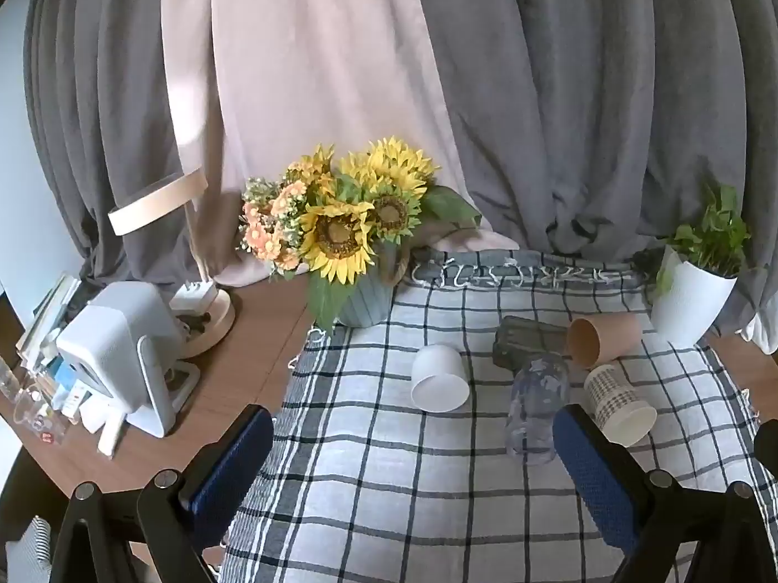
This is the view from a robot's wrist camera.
Query: Going by the photo, to move the white cup near (439, 387) to where the tan cup near (597, 337) is, would you go right or left?
Result: Right.
Query: Is the width of the white cup near (439, 387) smaller than 5 centimeters? Yes or no?
Result: No.
